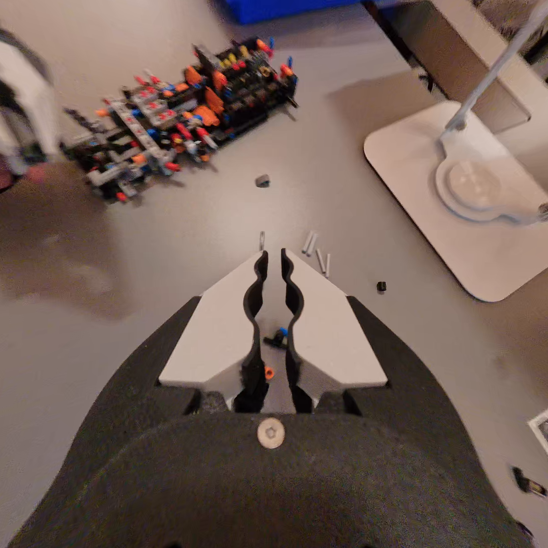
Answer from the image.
### depth from camera for pixel <139, 382>
[centimeters] Answer in JSON.
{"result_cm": 6.3}

### How far off is pixel <437, 69> from pixel <540, 86>? [centimeters] Answer in JSON.
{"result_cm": 15.5}

### Out of pixel <545, 26> and pixel <540, 86>, which one is the farther away? Answer in JSON.
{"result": "pixel <545, 26>"}

